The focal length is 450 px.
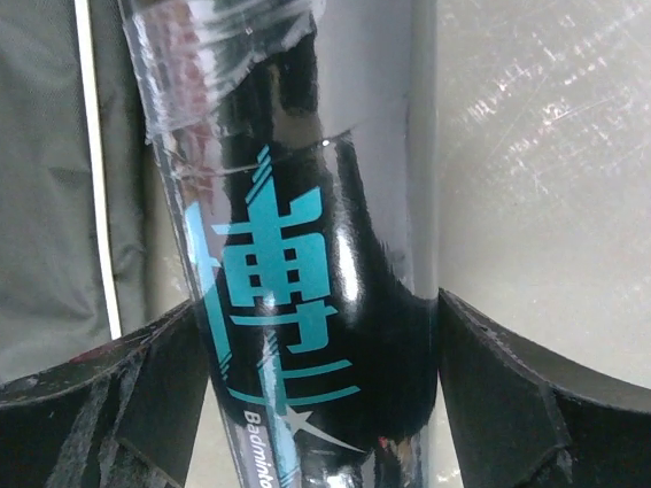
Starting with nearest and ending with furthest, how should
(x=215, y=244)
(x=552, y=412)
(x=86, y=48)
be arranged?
(x=552, y=412), (x=215, y=244), (x=86, y=48)

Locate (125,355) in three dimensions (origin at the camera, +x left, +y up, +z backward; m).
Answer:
(0.040, -0.022, -0.091)

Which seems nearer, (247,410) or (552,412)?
(552,412)

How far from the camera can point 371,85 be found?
0.263 feet

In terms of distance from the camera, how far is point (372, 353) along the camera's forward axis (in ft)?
0.331

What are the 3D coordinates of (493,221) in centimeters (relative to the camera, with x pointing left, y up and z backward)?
(-5.5, 0.8, -14.6)

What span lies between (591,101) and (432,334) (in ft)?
0.274

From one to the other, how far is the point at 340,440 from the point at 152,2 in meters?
0.099

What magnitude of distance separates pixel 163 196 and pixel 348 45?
0.096 metres

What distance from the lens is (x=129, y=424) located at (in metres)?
0.085

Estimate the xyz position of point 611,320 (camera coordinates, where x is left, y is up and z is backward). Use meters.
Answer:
(-0.102, -0.027, -0.156)

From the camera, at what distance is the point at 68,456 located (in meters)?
0.066

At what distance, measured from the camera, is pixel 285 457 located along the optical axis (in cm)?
10.9

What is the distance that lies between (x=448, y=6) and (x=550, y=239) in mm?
80

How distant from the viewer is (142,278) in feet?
0.527

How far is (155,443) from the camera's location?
98 mm

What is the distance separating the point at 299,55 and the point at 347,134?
0.016m

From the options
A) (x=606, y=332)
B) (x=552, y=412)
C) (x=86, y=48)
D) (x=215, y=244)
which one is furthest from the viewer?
(x=606, y=332)

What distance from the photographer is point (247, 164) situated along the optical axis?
8.2 centimetres

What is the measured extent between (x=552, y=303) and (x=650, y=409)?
0.102 meters

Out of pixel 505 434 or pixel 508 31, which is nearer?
pixel 505 434

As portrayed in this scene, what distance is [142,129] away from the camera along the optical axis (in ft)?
0.461

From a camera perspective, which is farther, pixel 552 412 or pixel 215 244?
pixel 215 244
